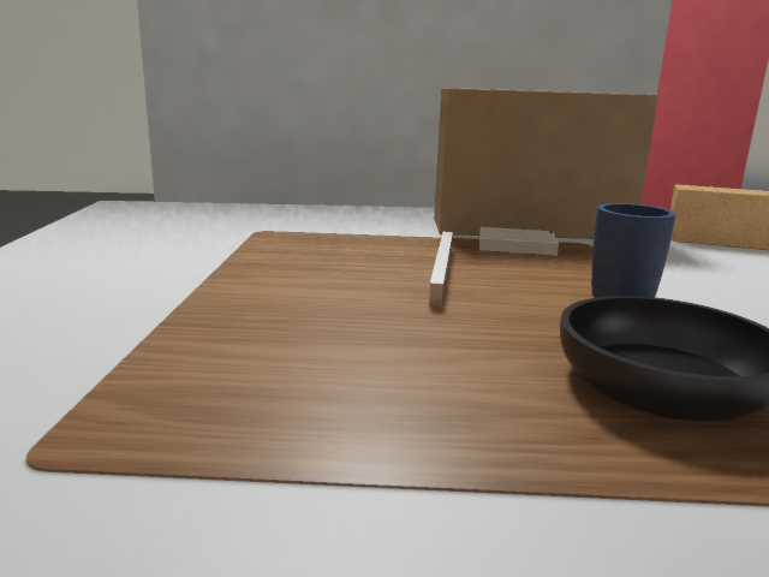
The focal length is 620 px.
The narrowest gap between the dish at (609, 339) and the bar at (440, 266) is 91 mm.
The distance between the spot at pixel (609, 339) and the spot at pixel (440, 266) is 134 mm.
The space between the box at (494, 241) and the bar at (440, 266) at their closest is 25 mm.
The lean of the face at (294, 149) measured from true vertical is 0 deg.
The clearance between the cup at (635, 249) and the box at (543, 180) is 154 mm.
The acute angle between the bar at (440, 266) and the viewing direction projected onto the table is 8 deg.
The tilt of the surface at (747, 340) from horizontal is 79 deg.
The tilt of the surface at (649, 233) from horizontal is 89 deg.
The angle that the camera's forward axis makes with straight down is 72 deg.
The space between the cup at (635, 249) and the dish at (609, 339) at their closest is 59 mm.
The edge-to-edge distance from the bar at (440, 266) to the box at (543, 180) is 64 mm.
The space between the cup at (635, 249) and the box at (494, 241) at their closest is 84 mm.
